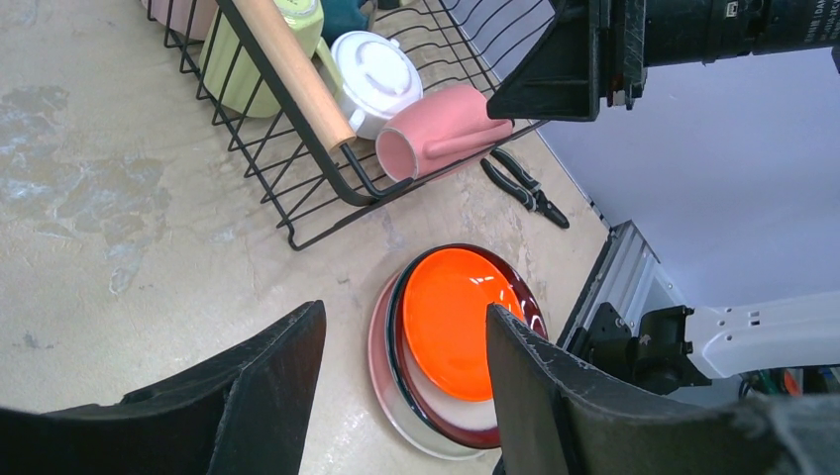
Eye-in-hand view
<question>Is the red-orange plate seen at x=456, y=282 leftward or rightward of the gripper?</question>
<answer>I'm going with right.</answer>
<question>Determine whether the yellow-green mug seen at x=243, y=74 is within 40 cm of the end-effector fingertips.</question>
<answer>Yes.</answer>
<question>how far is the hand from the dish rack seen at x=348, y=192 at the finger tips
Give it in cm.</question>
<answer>Around 14.1 cm, I'd say.</answer>
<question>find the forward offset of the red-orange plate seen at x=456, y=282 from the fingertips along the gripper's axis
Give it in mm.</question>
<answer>183 mm or so.</answer>
